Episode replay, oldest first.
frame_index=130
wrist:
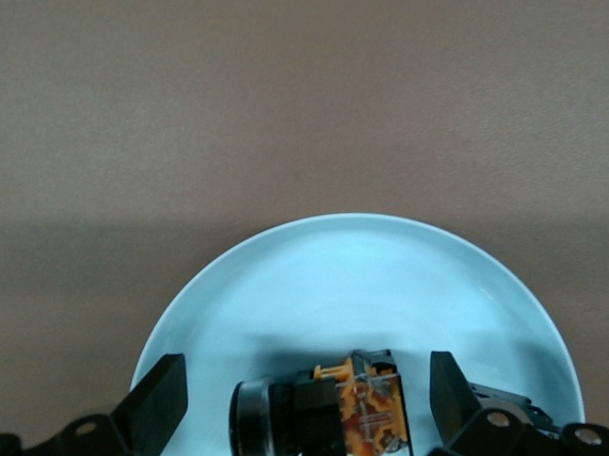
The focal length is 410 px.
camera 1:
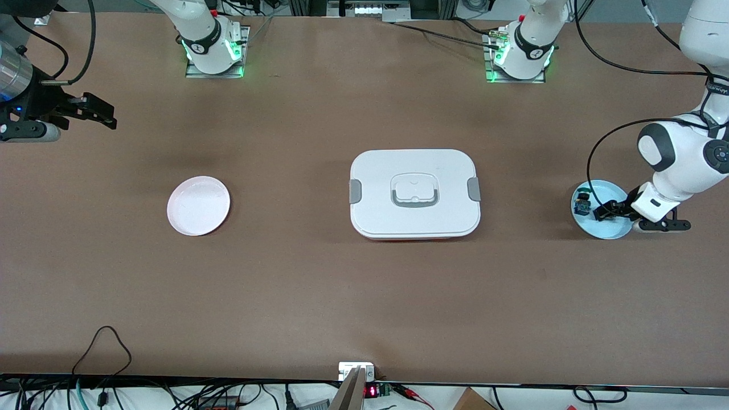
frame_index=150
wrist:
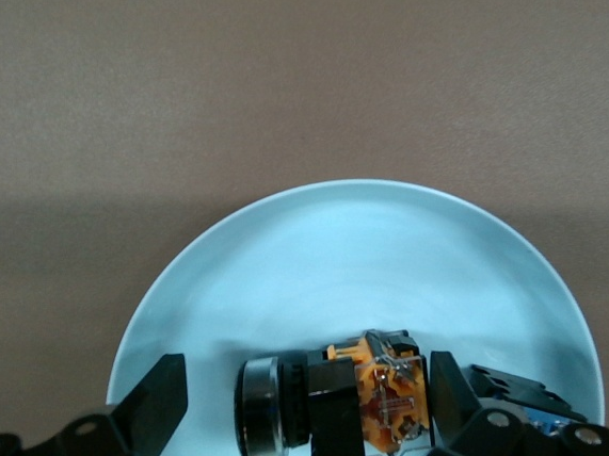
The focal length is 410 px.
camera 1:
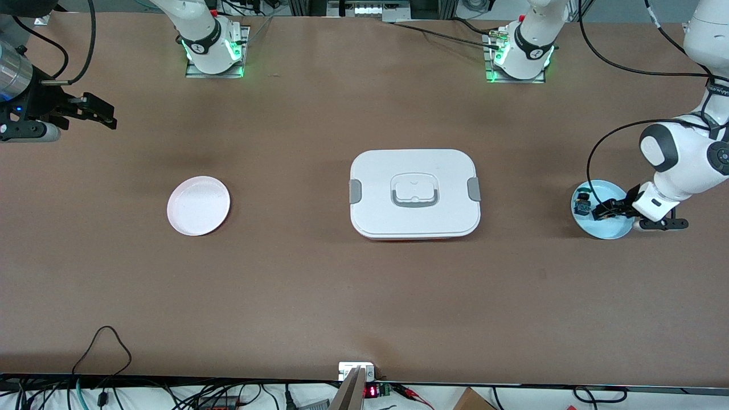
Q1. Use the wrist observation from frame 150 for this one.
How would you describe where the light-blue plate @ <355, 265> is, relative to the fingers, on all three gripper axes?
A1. Right by 0.018 m, then up by 0.037 m, then forward by 0.006 m.

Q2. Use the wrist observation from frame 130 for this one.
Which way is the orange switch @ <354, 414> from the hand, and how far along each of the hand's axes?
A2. Right by 0.017 m, then down by 0.011 m, then back by 0.018 m.

